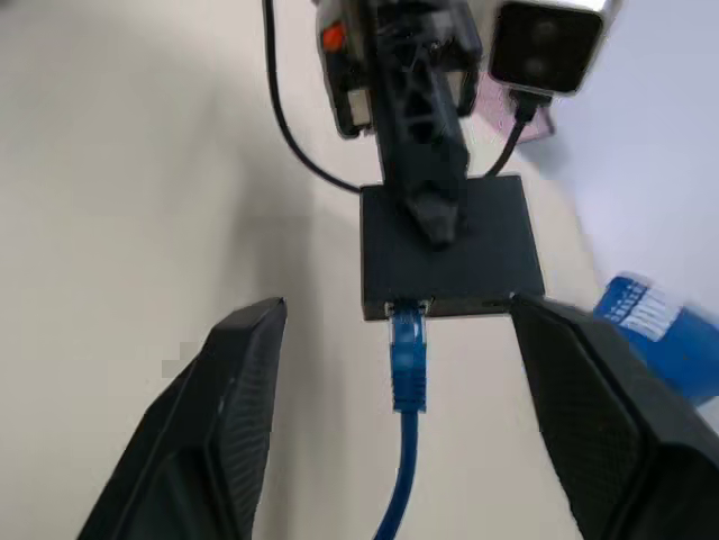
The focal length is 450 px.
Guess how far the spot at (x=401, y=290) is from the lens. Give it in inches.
5.2
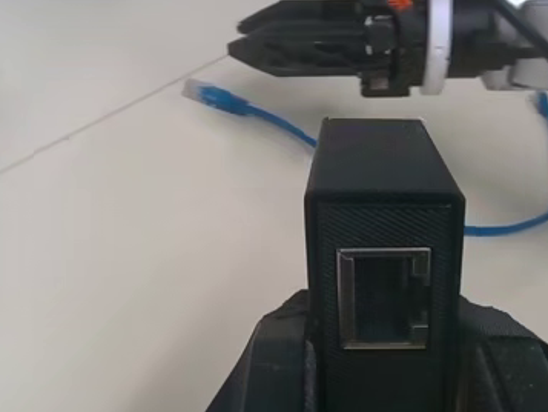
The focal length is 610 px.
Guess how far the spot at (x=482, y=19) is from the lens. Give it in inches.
12.2
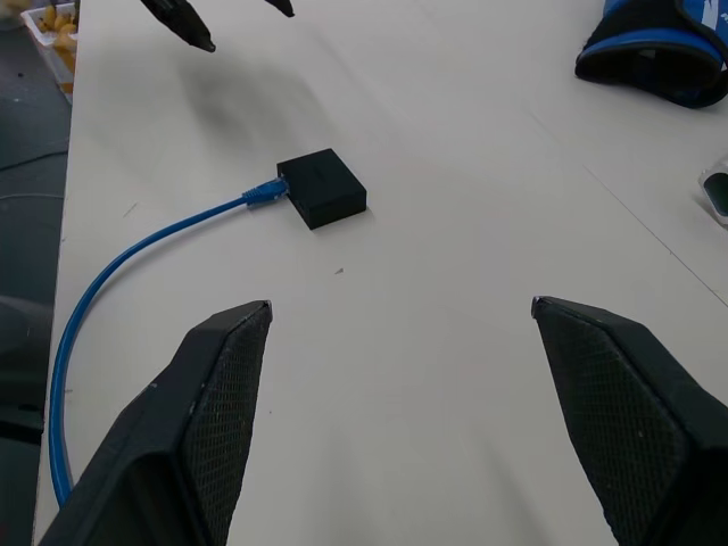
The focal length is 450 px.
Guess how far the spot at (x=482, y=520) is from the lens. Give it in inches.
7.8
